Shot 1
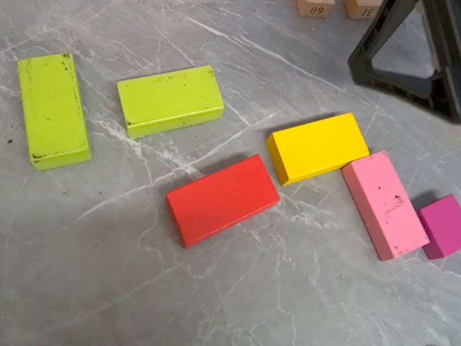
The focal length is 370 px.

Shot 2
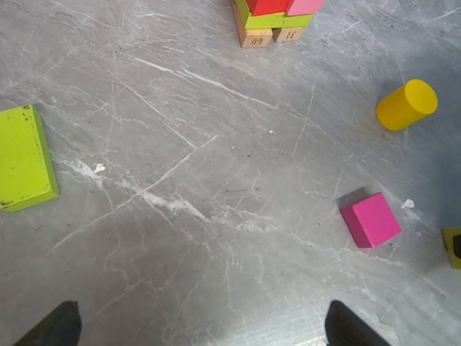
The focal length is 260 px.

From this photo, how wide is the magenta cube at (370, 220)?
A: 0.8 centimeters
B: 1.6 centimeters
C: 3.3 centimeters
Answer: C
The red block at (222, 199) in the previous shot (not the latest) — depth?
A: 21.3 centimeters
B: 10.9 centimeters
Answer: A
